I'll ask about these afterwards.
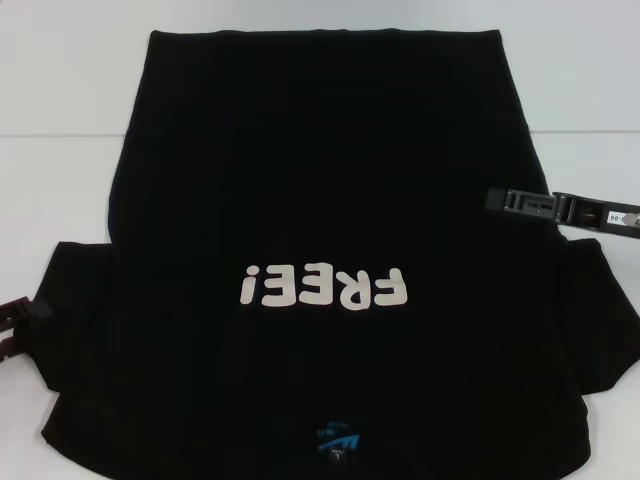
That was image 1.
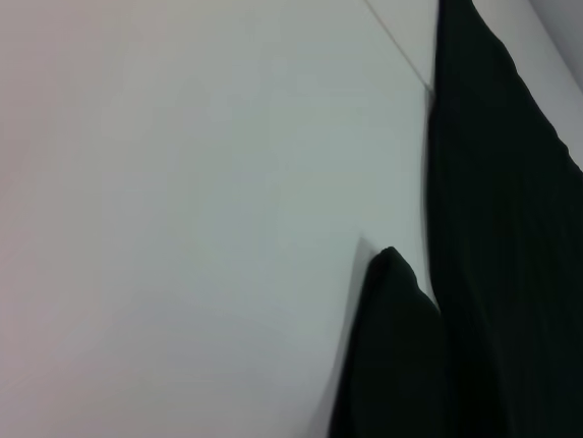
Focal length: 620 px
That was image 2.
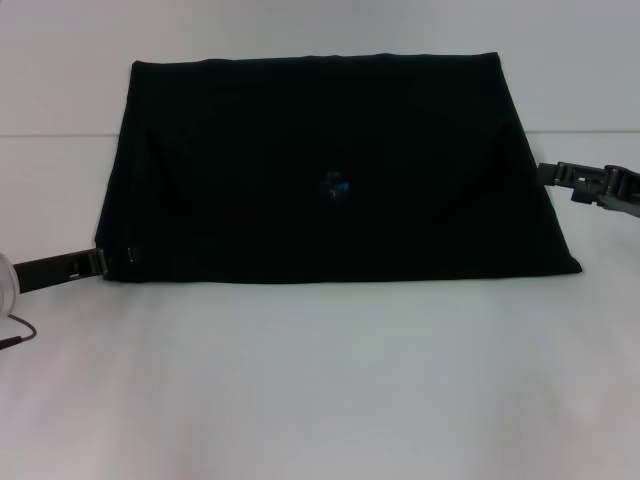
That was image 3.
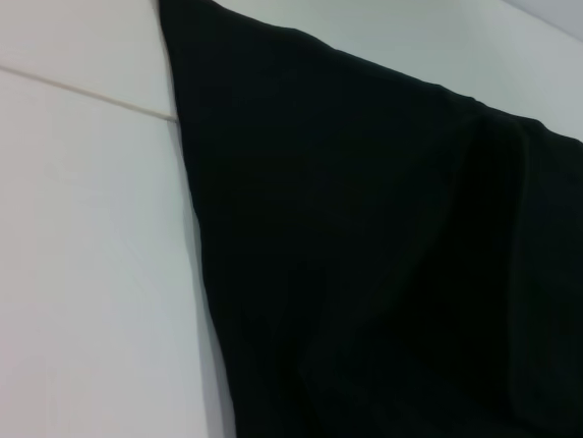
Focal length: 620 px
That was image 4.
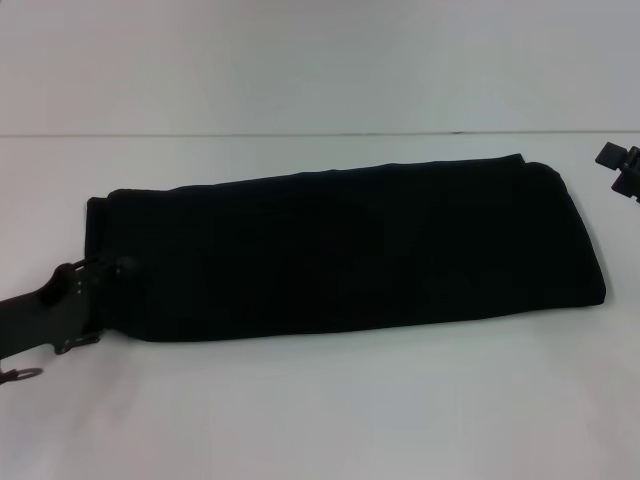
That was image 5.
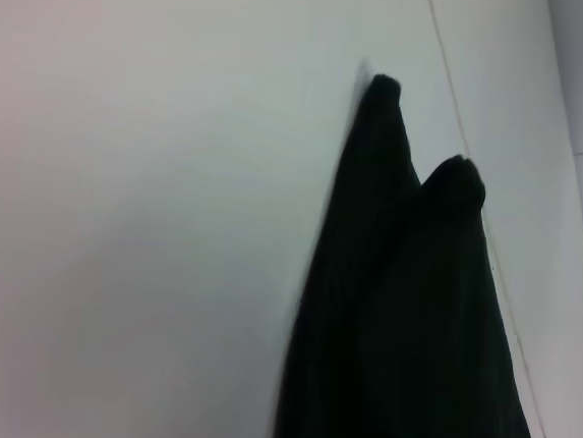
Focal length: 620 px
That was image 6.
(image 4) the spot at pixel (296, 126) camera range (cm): 36.5
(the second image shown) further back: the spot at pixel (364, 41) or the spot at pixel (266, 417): spot at pixel (364, 41)
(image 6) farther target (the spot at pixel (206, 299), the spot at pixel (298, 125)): spot at pixel (298, 125)
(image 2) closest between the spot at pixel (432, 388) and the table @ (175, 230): table @ (175, 230)
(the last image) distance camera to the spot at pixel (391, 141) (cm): 26.3
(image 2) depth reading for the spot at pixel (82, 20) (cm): 19.0
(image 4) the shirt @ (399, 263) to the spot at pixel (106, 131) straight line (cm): 15.6
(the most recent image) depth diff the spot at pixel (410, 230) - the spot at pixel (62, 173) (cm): 14.7
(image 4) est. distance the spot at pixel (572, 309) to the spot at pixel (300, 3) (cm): 32.7
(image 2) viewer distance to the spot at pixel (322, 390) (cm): 21.3
